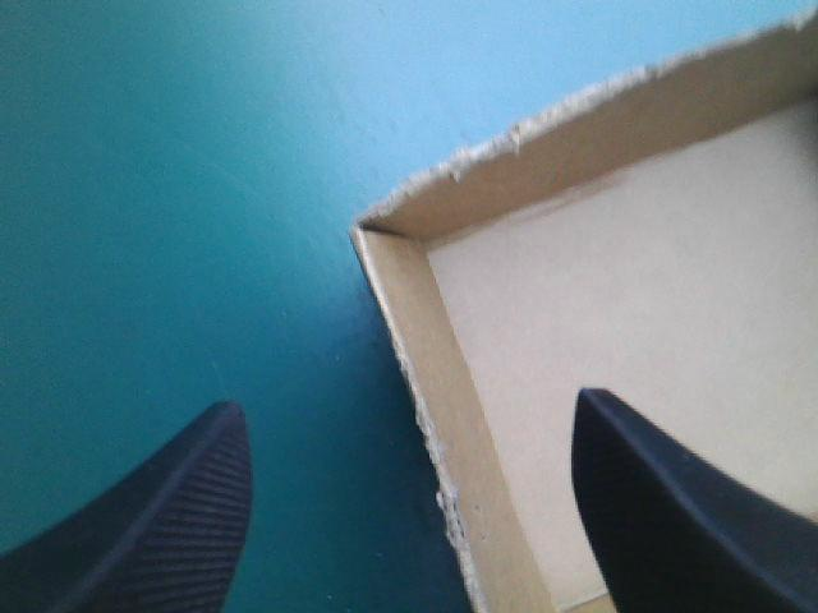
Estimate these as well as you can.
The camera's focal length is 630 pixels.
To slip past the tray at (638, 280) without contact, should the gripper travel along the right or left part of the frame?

left

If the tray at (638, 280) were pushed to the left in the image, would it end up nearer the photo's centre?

yes

